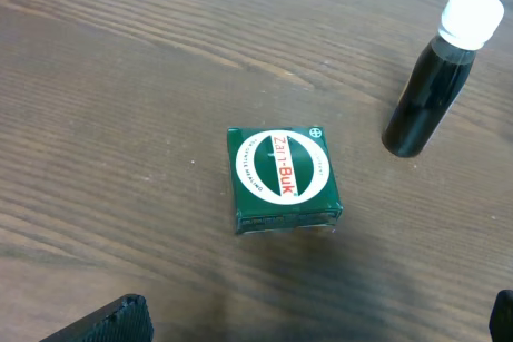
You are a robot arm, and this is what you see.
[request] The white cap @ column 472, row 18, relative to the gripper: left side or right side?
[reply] Hmm, right.
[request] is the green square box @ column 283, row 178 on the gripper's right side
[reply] No
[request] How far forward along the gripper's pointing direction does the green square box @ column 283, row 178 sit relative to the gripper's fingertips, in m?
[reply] Estimated 0.120 m.
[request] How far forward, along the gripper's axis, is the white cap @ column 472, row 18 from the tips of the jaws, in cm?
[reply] The white cap @ column 472, row 18: 14.2 cm.
